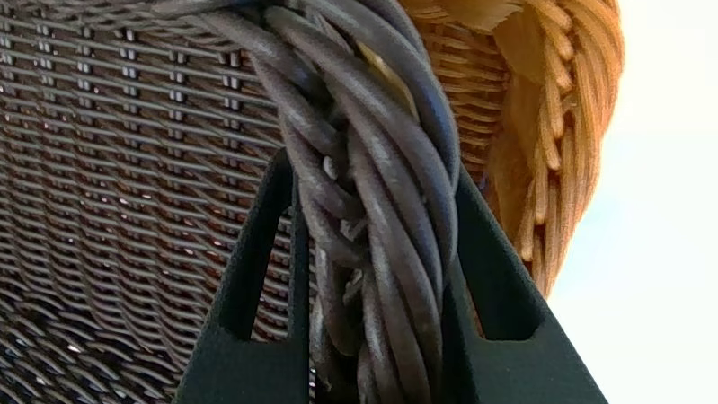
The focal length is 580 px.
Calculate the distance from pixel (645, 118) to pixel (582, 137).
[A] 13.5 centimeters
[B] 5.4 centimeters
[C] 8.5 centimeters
A
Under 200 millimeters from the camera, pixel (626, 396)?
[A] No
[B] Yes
A
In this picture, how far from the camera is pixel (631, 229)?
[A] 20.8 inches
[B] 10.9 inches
B
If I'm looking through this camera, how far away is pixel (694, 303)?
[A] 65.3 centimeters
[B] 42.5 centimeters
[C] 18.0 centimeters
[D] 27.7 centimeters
D
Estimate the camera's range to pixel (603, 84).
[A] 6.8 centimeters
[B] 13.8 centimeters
B
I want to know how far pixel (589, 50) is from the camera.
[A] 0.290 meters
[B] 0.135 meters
B
